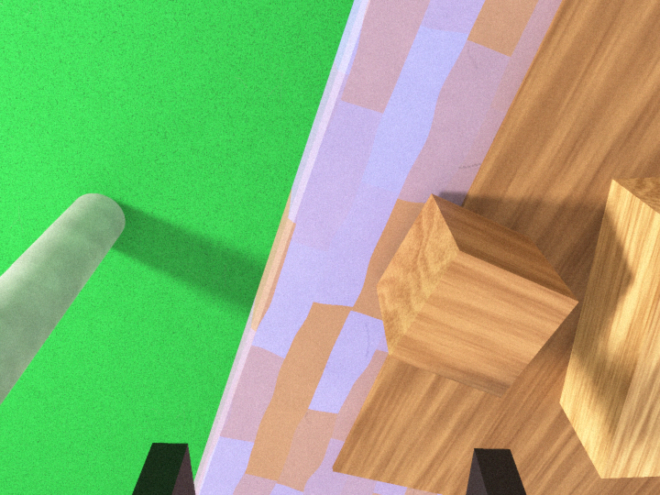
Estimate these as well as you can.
Q1. Depth estimate for the point at column 133, row 280, please. [millimeters] Reply in plain English.
A1. The range from the camera to the point at column 133, row 280 is 985 millimetres.

Q2. Depth estimate for the cube at column 469, row 298, please. [millimeters] Reply in plain English.
A2. The range from the camera to the cube at column 469, row 298 is 142 millimetres.

Q3. Depth estimate for the point at column 206, row 104, please. [millimeters] Reply in plain English.
A3. The range from the camera to the point at column 206, row 104 is 838 millimetres.

Q4. Depth estimate for the point at column 620, row 411, please. [millimeters] Reply in plain English.
A4. The range from the camera to the point at column 620, row 411 is 168 millimetres.

Q5. Depth estimate for the point at column 569, row 50, please. [millimeters] Reply in plain English.
A5. The range from the camera to the point at column 569, row 50 is 149 millimetres.

Q6. Depth estimate for the point at column 167, row 174, please. [millimeters] Reply in plain English.
A6. The range from the camera to the point at column 167, row 174 is 890 millimetres.

Q7. How far away does the point at column 139, row 307 sit from the point where this was shot (millimeters)? Reply in plain English.
A7. The z-distance from the camera to the point at column 139, row 307 is 1012 millimetres.

Q8. Distance, the point at column 380, row 319 to the cube at column 469, row 298 (millimeters)? Reply in plain English.
A8. Measured in 3D, the distance from the point at column 380, row 319 to the cube at column 469, row 298 is 56 millimetres.

